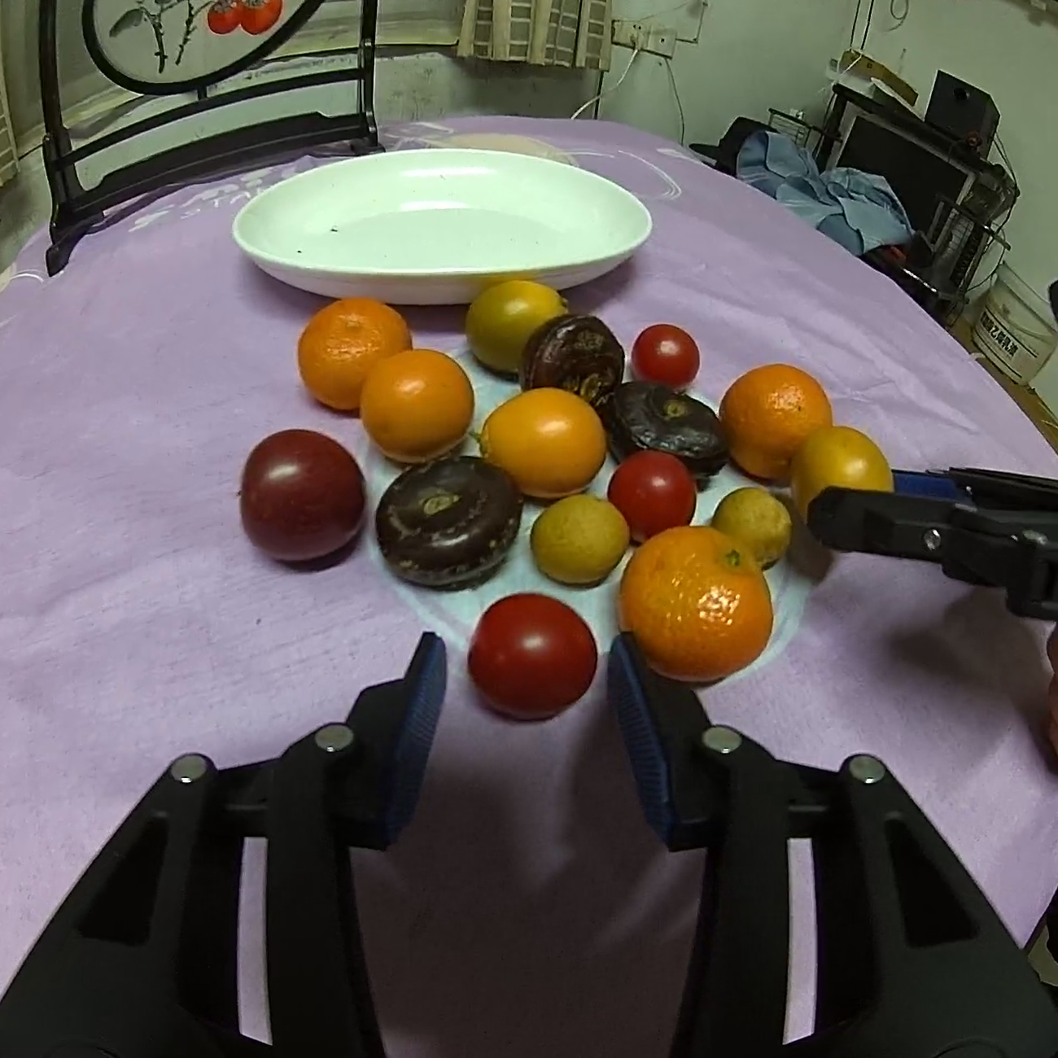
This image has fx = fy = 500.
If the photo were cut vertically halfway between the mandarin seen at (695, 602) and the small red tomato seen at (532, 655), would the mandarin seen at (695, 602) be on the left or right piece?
right
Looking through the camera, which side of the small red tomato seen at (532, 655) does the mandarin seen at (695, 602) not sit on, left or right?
left
